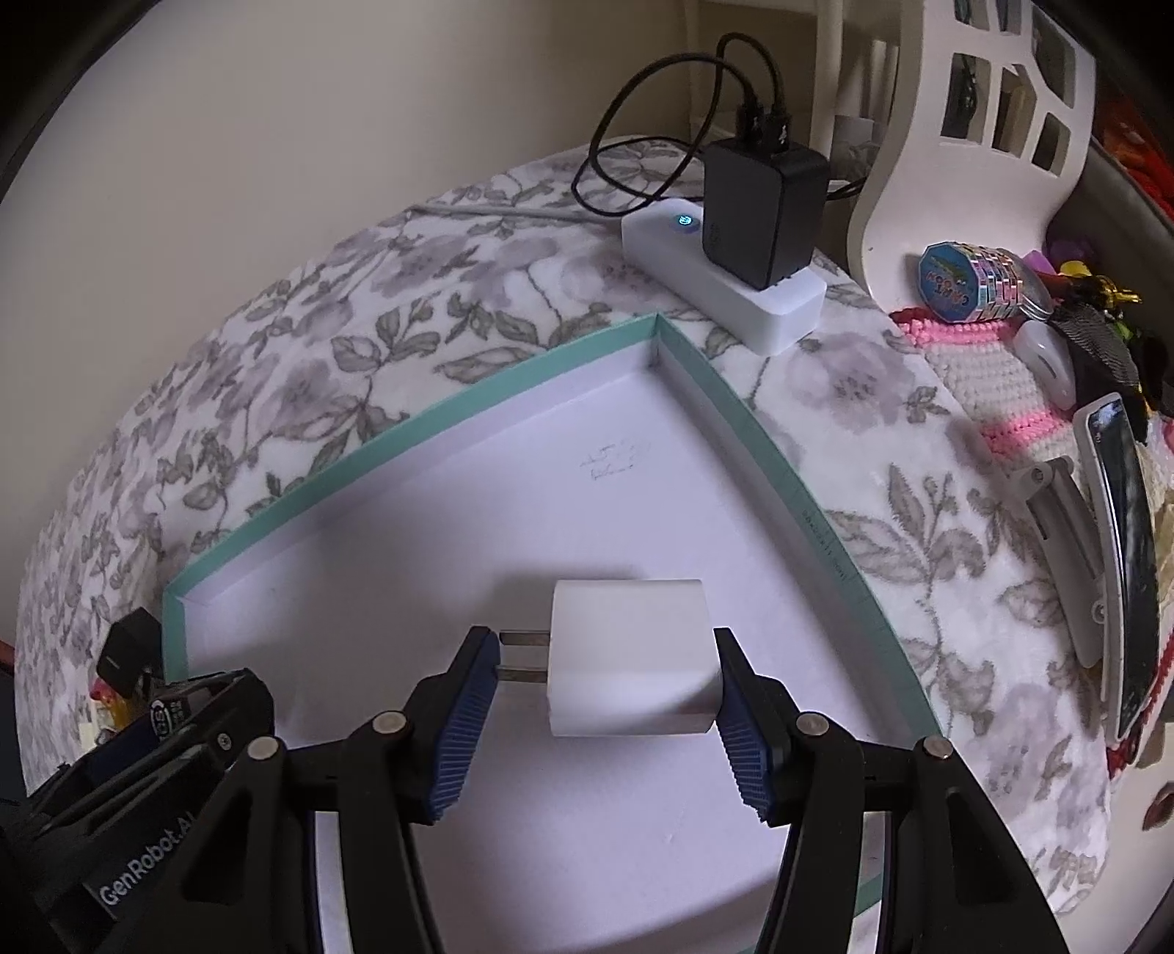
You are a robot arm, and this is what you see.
> Printing this photo line by line beginning at the top, would the black adapter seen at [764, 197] start printing later than the white charger block seen at [633, 664]?
No
> If you scatter-plot the objects' pixel coordinates on matplotlib's default y-up axes without inverting them, which of the black adapter or the white charger block seen at [633, 664] is plotted lower?
The black adapter
